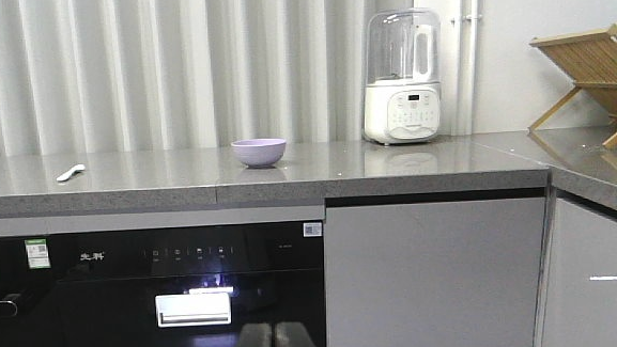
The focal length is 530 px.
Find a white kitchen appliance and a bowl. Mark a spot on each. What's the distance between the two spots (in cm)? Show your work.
White kitchen appliance: pixel (401, 62), depth ≈ 150.2 cm
Bowl: pixel (259, 153), depth ≈ 121.4 cm
Gap across the image ≈ 49.3 cm
Depth gap = 150.2 - 121.4 = 28.8 cm
Straight-line distance = √(gap across the image² + depth gap²) = √(49.3² + 28.8²) = 57.1 cm
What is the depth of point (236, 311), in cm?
117.3
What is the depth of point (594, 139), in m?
1.377
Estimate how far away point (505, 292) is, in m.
1.154
